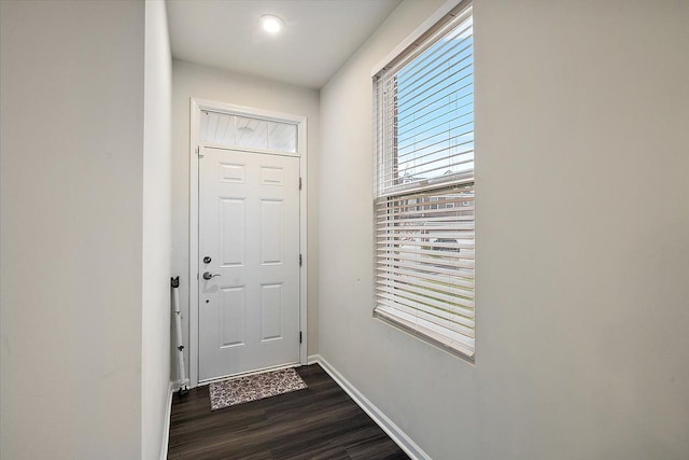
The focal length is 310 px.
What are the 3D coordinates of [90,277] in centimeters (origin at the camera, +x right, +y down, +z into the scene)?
(-77, 14, 95)

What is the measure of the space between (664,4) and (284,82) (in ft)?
9.03

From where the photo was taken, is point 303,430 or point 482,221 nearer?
point 482,221

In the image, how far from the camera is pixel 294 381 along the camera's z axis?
9.05ft

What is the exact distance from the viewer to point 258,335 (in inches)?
116

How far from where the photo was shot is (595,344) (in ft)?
3.31

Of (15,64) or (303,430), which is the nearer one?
(15,64)

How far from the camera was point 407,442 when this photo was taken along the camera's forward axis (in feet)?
6.11

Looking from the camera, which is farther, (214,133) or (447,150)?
(214,133)

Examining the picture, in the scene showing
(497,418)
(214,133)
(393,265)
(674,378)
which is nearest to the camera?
(674,378)

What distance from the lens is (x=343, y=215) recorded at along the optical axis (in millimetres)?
2666

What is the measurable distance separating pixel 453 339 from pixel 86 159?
1.66 metres

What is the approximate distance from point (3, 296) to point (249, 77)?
261 cm

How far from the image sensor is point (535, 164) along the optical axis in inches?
47.1

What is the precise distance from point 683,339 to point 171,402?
9.67 feet

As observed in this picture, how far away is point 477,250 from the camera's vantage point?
1.44 meters

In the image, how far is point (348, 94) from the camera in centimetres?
261

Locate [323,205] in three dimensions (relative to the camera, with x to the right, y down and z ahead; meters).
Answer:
(-0.21, -0.24, 3.08)

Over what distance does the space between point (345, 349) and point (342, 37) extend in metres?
2.49

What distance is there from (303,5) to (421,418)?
2608 millimetres

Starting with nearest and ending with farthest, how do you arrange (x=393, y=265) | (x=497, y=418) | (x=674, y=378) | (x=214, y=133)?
(x=674, y=378) → (x=497, y=418) → (x=393, y=265) → (x=214, y=133)

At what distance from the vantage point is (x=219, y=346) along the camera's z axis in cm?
278

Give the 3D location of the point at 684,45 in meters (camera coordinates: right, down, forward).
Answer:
(0.90, -0.49, 0.83)
